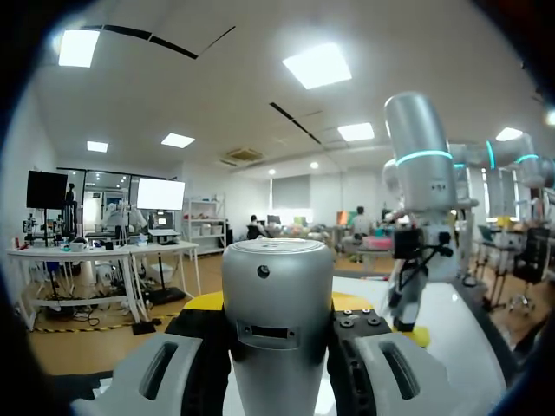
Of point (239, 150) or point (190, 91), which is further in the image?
point (239, 150)

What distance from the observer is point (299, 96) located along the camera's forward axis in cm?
212.0

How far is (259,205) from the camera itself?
6.179 meters

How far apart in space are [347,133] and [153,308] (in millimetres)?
4048

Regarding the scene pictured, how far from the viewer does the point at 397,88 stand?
159.6 centimetres

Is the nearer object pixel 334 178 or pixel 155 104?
pixel 155 104

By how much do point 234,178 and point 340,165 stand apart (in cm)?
322.1

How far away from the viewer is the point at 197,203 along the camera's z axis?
472.9cm

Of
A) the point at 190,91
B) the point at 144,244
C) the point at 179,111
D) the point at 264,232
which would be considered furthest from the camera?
the point at 264,232

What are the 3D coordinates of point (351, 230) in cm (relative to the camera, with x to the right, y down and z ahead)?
(181.7, 42.6, 454.1)

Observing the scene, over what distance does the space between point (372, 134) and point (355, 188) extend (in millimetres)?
2084

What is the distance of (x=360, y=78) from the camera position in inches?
62.76

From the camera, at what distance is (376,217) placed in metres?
4.604

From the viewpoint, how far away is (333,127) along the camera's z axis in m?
2.971

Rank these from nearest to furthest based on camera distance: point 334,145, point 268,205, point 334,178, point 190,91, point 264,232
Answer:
point 190,91
point 334,145
point 334,178
point 264,232
point 268,205

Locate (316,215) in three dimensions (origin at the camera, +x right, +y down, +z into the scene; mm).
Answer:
(1011, 22, 5367)

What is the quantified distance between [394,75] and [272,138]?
2.583 metres

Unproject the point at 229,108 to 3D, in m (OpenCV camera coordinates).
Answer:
(-0.782, -1.582, 2.338)

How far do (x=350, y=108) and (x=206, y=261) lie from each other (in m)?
4.243

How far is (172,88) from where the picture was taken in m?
1.623

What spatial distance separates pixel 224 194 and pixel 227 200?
0.338 m

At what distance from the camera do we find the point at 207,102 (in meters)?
2.111

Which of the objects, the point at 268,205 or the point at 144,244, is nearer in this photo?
the point at 144,244
